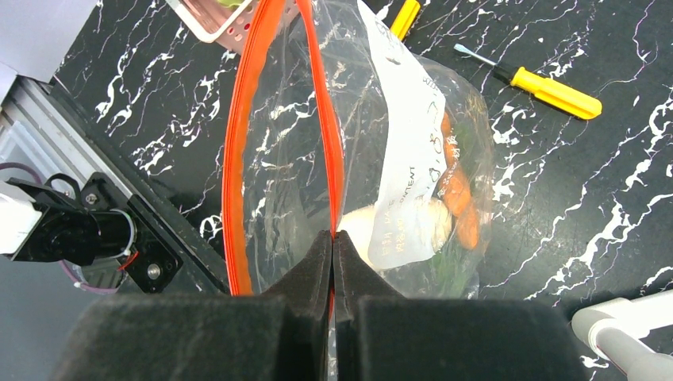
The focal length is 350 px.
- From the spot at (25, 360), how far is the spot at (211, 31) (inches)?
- A string stretched from the spot at (25, 360) to the spot at (211, 31) would measure 22.5 inches.
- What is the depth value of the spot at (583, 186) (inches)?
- From the lens, the spot at (583, 186) is about 12.8 inches away.
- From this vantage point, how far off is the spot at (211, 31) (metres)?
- In this image, the depth of the spot at (211, 31) is roughly 0.382 metres.
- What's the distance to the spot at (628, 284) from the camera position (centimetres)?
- The estimated depth of the spot at (628, 284) from the camera is 31.1 centimetres.
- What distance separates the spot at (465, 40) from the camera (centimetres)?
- Looking through the camera, the spot at (465, 40) is about 36.0 centimetres away.
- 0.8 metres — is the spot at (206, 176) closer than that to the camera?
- Yes.
